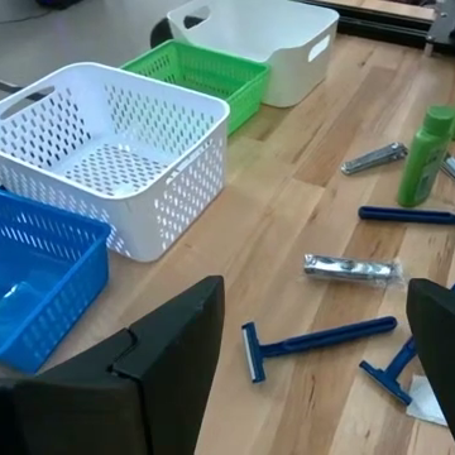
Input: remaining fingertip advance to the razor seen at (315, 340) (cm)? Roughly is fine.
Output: That'd be 15 cm.
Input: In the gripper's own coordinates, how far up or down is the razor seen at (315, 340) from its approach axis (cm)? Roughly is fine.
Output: You'd move 12 cm down.
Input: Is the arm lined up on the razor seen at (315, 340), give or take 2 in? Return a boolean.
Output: false
